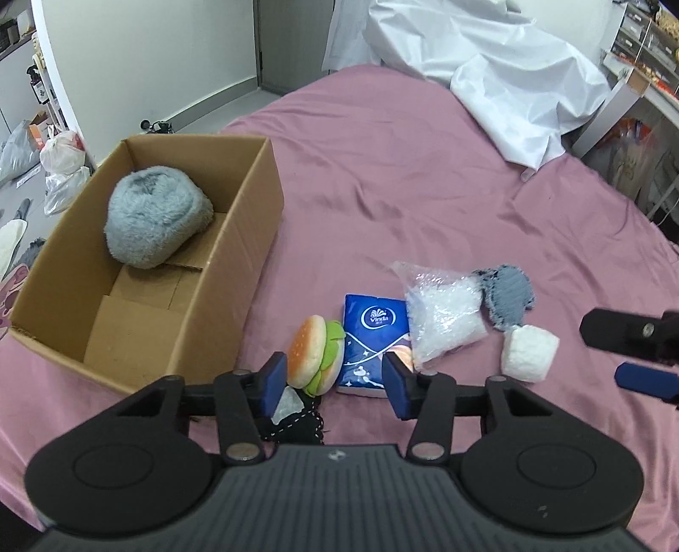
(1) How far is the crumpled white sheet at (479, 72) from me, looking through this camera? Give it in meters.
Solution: roughly 0.470m
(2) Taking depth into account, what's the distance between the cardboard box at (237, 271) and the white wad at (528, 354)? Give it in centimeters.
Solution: roughly 21.4cm
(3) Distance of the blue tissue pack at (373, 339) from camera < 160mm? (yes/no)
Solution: no
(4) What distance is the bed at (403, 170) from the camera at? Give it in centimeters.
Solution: roughly 34.2cm
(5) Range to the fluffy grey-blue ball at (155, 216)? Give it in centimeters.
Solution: roughly 20.7cm
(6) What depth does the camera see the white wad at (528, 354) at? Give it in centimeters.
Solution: roughly 19.9cm
